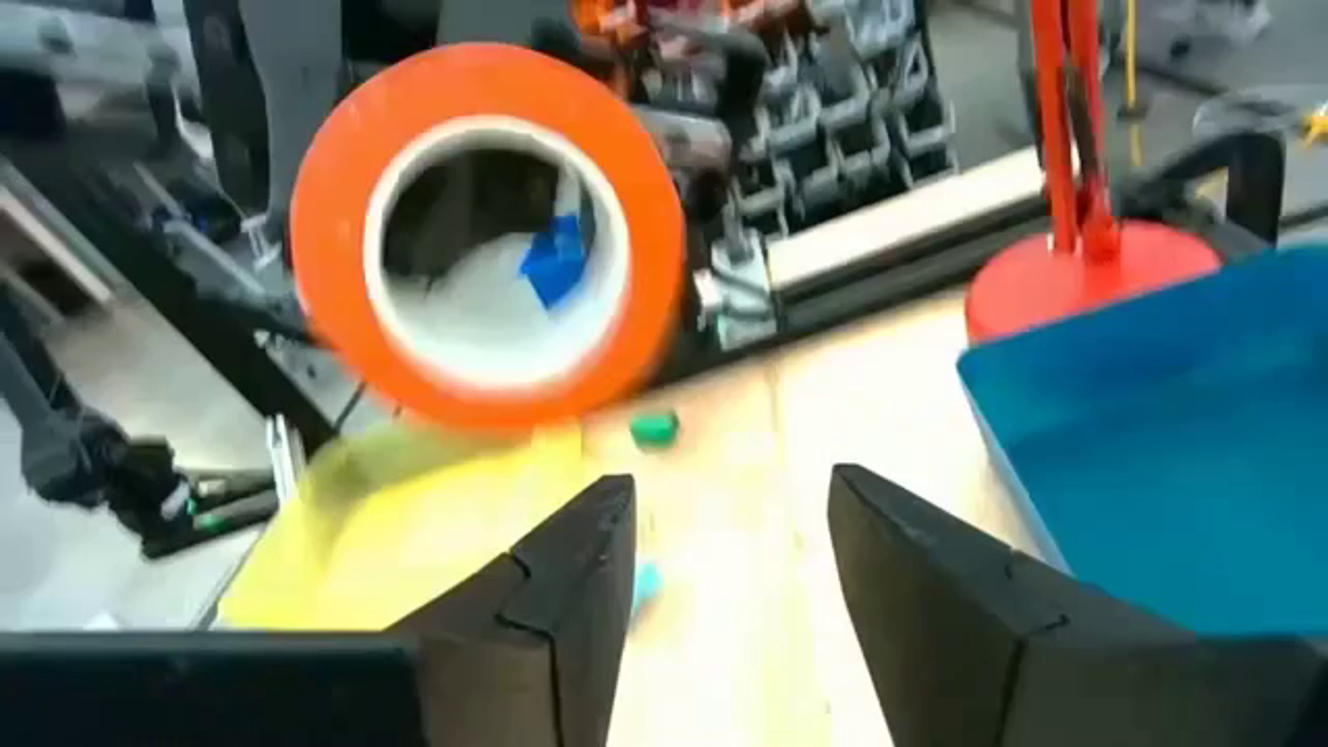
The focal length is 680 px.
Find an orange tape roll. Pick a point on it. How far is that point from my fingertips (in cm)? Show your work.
Where the fingertips would meet: at (731, 490), depth: about 10.9 cm
Orange tape roll: at (467, 96), depth: about 10.2 cm
Forward = object depth - fingertip depth = 10.2 - 10.9 = -0.7 cm
Right of the fingertips: about -4.1 cm
Down from the fingertips: about -6.1 cm
Distance = sqrt(forward^2 + right^2 + down^2) = sqrt((-0.7)^2 + (-4.1)^2 + (-6.1)^2) = 7.4 cm
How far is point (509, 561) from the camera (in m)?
0.072
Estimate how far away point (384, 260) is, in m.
0.110
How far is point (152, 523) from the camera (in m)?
0.714
